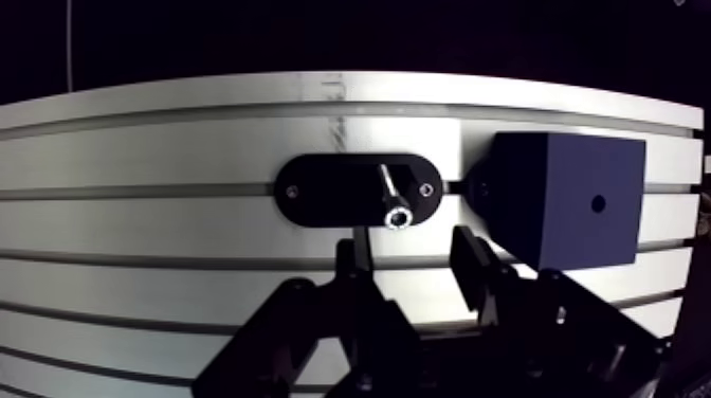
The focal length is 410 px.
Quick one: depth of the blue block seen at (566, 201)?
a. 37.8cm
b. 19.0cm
b. 19.0cm
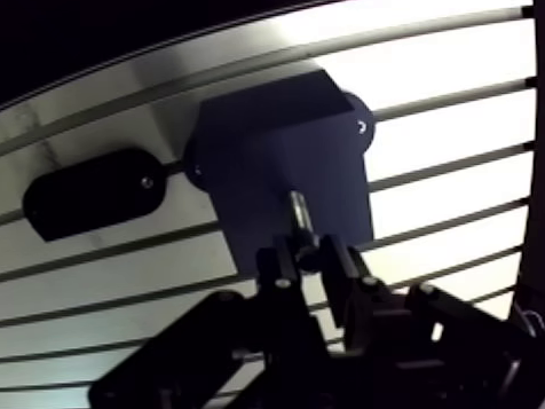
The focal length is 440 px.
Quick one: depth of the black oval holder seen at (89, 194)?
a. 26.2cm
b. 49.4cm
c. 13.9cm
a. 26.2cm
